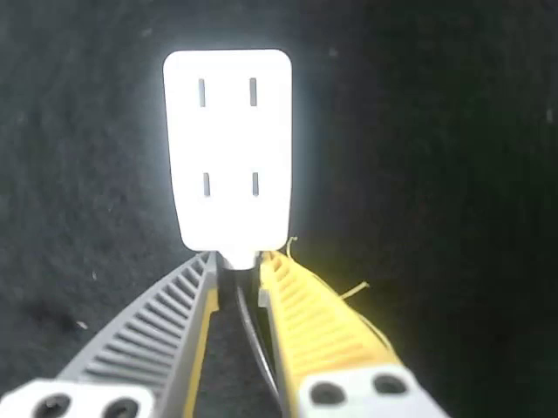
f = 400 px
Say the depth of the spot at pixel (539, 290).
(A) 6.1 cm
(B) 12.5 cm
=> B
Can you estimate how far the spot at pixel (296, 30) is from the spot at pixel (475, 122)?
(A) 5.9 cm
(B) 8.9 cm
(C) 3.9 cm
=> A
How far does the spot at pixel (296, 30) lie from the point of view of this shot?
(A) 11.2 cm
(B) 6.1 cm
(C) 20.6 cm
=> A
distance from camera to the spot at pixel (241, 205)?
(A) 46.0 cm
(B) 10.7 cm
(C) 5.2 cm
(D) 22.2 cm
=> B
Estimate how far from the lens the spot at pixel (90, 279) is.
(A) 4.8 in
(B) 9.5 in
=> A
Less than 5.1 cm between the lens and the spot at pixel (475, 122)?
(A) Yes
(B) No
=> B
